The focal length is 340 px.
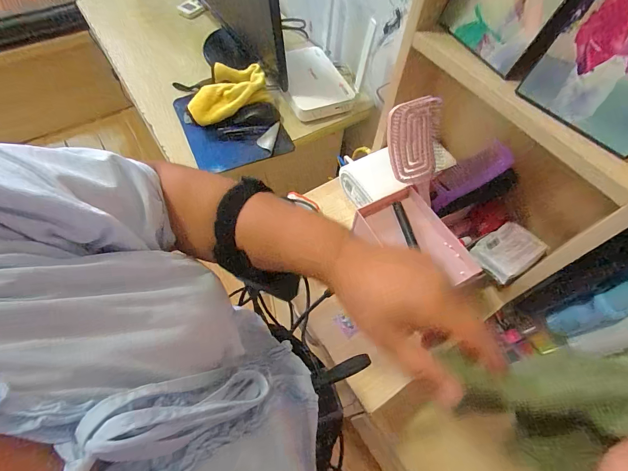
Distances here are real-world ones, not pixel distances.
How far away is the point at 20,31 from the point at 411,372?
6.132ft

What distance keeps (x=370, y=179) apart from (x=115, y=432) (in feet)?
1.817

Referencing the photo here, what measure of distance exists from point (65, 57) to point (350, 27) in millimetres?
1281

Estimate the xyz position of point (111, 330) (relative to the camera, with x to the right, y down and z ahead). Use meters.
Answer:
(-0.110, 0.052, 0.186)

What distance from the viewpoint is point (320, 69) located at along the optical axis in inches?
31.63

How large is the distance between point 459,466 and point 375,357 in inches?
8.75

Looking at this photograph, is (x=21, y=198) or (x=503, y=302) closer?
(x=21, y=198)

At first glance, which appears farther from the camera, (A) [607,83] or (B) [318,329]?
(B) [318,329]

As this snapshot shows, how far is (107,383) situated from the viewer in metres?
0.168

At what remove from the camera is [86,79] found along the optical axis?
147.7 cm

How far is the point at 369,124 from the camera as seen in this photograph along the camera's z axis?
0.896 meters

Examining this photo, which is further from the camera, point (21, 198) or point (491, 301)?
point (491, 301)

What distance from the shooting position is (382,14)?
72.1cm

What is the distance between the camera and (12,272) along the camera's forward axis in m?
0.162

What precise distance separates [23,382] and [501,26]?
516 mm

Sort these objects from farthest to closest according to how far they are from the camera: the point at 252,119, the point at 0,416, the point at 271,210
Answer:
the point at 252,119
the point at 271,210
the point at 0,416

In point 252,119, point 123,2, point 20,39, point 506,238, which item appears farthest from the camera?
point 20,39

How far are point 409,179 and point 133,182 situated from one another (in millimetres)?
381

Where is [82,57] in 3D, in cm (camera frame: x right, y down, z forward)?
(-95.6, -73.6, 141.0)

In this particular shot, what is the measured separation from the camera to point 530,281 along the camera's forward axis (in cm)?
48.8

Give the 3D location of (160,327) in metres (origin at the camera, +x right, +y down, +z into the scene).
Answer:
(-0.094, 0.056, 0.210)

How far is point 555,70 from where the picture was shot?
357 mm

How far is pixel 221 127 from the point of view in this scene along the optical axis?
2.516 feet
